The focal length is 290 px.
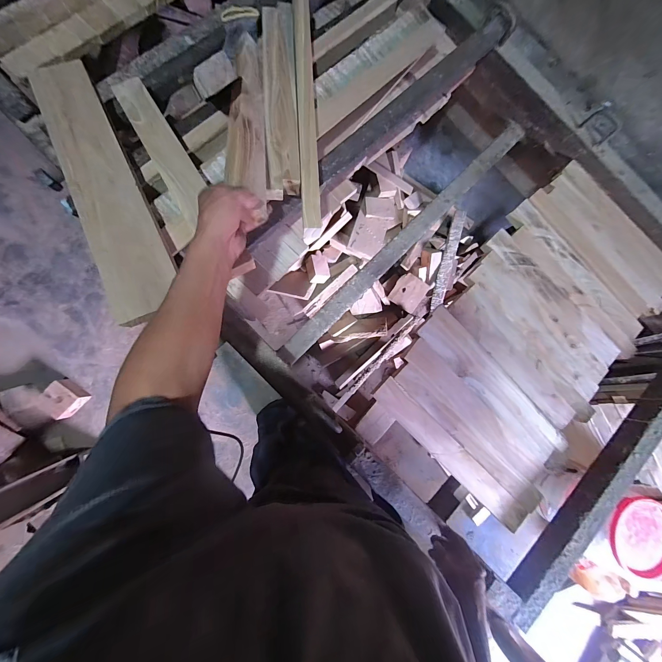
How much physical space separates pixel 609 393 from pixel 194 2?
229.3cm

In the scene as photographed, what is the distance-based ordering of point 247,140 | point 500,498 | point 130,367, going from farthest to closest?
point 500,498 → point 247,140 → point 130,367

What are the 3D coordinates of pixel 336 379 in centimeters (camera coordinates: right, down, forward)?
(2.8, 23.0, 134.0)

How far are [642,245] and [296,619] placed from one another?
1090 mm

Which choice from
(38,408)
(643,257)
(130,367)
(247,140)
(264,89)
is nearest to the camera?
(130,367)

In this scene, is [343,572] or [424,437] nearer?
[343,572]

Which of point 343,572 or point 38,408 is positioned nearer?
point 343,572

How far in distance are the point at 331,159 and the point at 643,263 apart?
2.808ft

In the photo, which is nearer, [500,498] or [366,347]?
[500,498]

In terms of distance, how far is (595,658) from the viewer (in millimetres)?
1258

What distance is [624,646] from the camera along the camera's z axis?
126.8 cm

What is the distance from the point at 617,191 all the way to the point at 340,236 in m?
0.863

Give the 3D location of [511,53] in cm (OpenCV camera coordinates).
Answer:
(47.1, -72.4, 74.4)

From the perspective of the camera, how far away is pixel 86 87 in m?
0.511

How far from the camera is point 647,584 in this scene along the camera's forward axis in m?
1.218

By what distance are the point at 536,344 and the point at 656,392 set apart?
316mm

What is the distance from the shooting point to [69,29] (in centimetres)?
66.1

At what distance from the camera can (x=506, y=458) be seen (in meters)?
0.669

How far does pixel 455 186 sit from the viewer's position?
78.7cm

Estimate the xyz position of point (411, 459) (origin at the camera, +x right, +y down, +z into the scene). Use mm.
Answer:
(392, 626, 1384)

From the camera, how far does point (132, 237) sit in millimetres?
456

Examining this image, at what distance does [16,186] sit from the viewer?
4.673 ft

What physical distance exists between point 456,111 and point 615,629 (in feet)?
8.012
